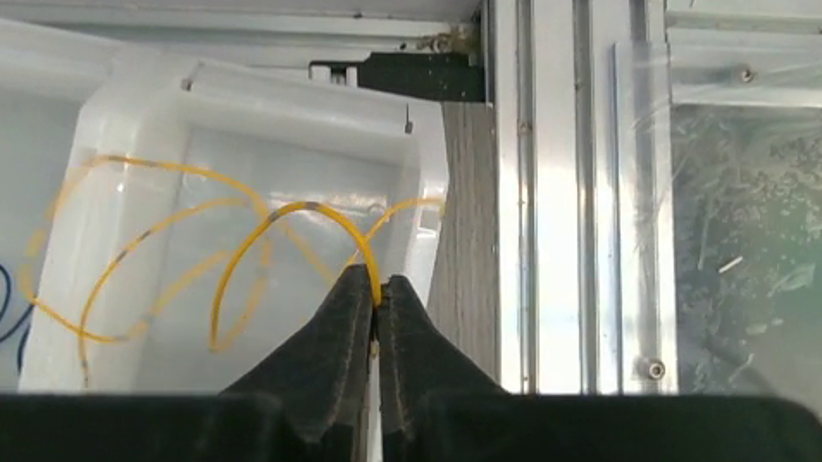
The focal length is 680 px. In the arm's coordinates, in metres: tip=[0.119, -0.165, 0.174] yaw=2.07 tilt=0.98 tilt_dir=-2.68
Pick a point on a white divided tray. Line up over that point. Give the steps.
White divided tray: at (429, 166)
Going straight down, the gripper lands at: (374, 289)
Gap right in the image ≈ 0.024 m
Gap up in the image ≈ 0.044 m
Image right, in the arm's axes = (cos(yaw), sin(yaw)) = (cos(2.07), sin(2.07)) = (-0.479, 0.878)
Image up, in the arm's axes = (-sin(yaw), cos(yaw)) = (-0.878, -0.479)
Move = gap right × image right + gap up × image up = 0.024 × (-0.479, 0.878) + 0.044 × (-0.878, -0.479) = (-0.050, 0.000) m
New position = tip + move = (0.119, -0.165) + (-0.050, 0.000) = (0.069, -0.165) m
Distance to move = √((-0.050)² + 0.000²) = 0.050 m
Lined up already (within 0.02 m)? 0.050 ≥ 0.02, so no
